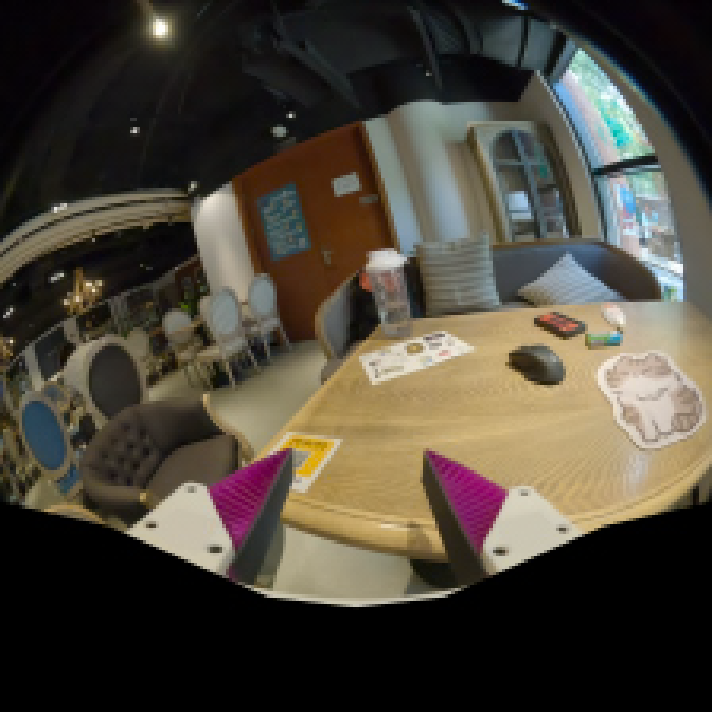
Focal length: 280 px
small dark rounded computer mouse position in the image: 538,363
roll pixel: No roll visible
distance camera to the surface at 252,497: 0.098 m
